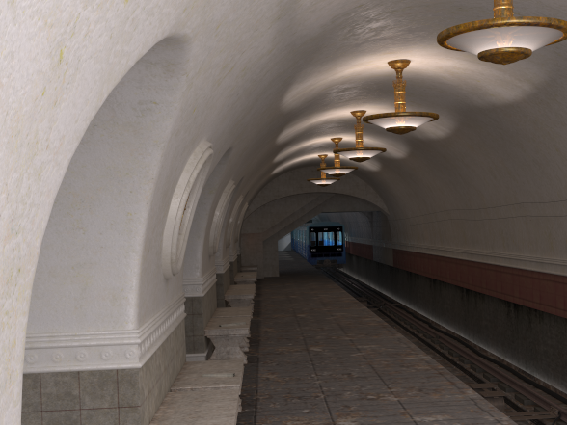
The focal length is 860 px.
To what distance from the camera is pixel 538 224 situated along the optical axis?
14226mm

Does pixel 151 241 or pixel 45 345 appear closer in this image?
pixel 45 345

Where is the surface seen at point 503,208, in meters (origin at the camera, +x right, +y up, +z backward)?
(4.18, 0.08, -16.02)

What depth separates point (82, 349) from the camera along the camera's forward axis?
227 inches

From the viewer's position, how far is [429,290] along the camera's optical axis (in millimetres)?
24963

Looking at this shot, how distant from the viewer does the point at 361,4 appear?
7.61 m

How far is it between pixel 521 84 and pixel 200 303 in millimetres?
5166

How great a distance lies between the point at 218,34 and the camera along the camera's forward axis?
5024mm

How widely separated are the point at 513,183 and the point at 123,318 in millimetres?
10400

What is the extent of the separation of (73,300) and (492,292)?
13.2 meters

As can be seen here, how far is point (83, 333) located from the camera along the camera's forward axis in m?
5.76

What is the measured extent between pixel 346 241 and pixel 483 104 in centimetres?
3635

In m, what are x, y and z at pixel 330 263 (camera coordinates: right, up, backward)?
(2.62, -2.86, -47.72)

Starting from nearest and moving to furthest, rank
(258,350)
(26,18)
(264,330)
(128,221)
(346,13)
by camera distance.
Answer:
(26,18) → (128,221) → (346,13) → (258,350) → (264,330)

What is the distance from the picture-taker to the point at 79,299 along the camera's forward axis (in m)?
5.78

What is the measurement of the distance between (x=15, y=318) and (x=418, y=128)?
1453 cm

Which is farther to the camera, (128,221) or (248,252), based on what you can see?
(248,252)

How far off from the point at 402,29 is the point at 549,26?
11.4ft

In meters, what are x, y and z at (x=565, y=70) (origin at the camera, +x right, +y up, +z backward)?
(3.19, 1.60, -9.54)

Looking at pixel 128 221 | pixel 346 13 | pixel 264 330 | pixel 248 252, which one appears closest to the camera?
pixel 128 221

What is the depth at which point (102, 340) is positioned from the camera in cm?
576

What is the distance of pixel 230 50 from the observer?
574 centimetres

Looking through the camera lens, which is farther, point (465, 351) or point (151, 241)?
point (465, 351)
